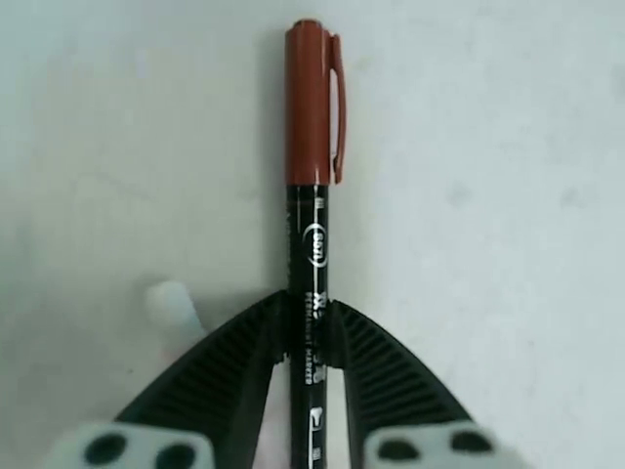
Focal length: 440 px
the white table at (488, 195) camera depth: 142 mm
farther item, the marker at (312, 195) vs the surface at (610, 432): The surface at (610, 432)
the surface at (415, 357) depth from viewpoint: 101 mm
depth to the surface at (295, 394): 129 mm
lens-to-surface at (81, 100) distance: 125 mm
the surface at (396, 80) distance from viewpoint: 136 mm
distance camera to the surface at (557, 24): 140 mm
